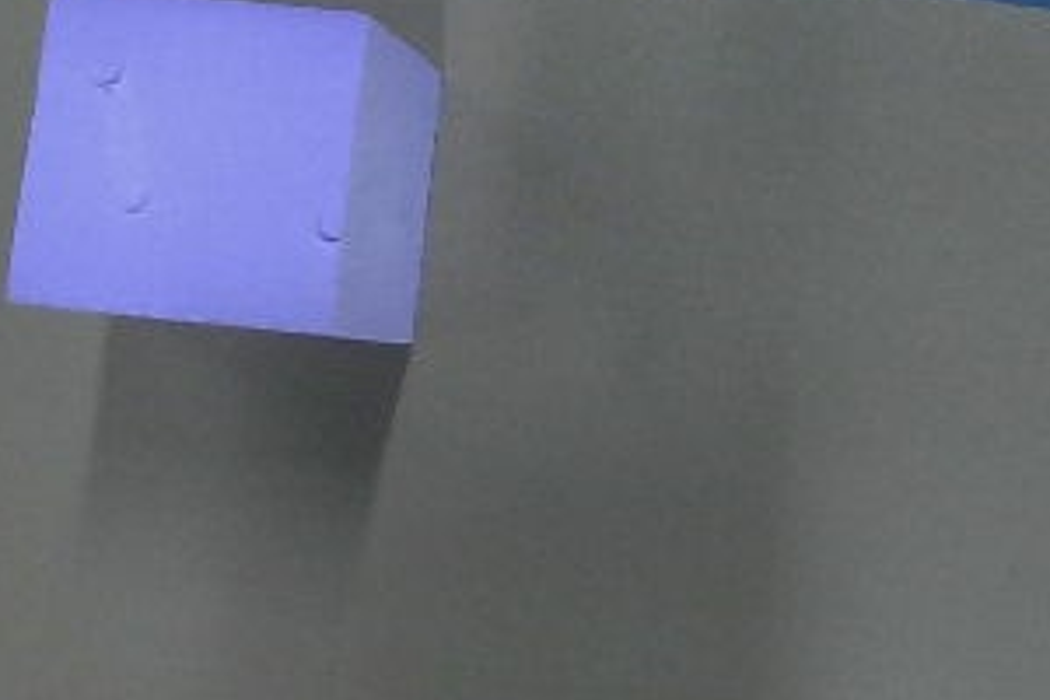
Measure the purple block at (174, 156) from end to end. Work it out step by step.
Actual size ≈ 7.9 cm
Edges: (31, 142), (427, 183)
Size in pixels = √((427 − 31)² + (183 − 142)²) = 398 px
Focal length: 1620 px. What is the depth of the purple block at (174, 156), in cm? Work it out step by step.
Depth = focal length × actual size ÷ size in pixels = 1620 × 7.9 ÷ 398 = 32.2 cm
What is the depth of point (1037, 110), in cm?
35.2
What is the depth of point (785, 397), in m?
0.349
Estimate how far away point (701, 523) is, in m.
0.347
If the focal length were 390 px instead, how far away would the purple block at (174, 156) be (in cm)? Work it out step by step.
Depth = focal length × actual size ÷ size in pixels = 390 × 7.9 ÷ 398 = 7.7 cm
